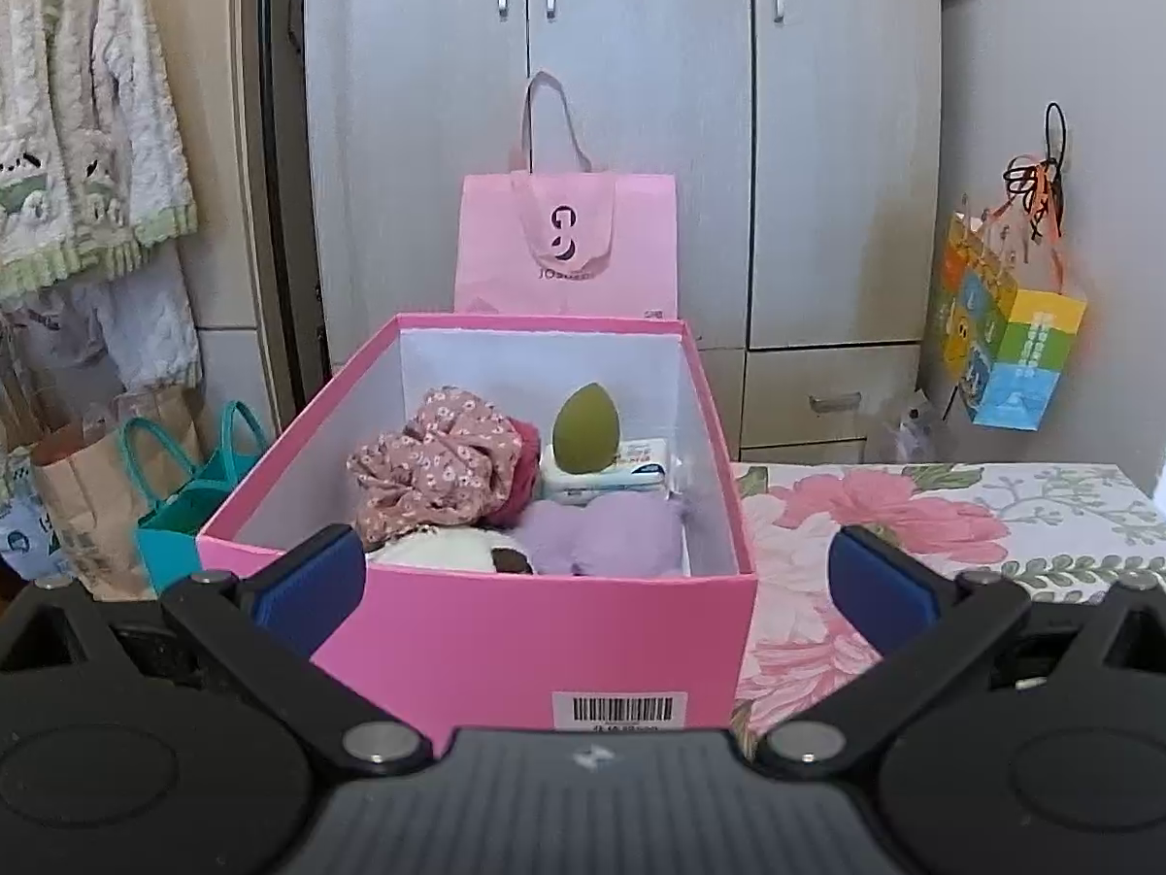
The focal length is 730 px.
Q: Do you think the green egg-shaped sponge @ [588, 418] or the cardigan @ [38, 164] is closer to the camera? Answer in a sentence.
A: Of the green egg-shaped sponge @ [588, 418] and the cardigan @ [38, 164], the lower depth value goes to the green egg-shaped sponge.
Q: Let me check the distance from the pink tote bag @ [588, 243] to the cardigan @ [38, 164]. Answer in a sentence.
A: The vector from the pink tote bag @ [588, 243] to the cardigan @ [38, 164] has a length of 81.1 centimeters.
Q: Tell me how wide the green egg-shaped sponge @ [588, 418] is. Tell me briefly.
A: For the green egg-shaped sponge @ [588, 418], the width is 3.9 centimeters.
Q: What's the distance from my viewpoint to the pink box @ [448, 651]? Tell me briefly.
A: The pink box @ [448, 651] is at a depth of 23.8 centimeters.
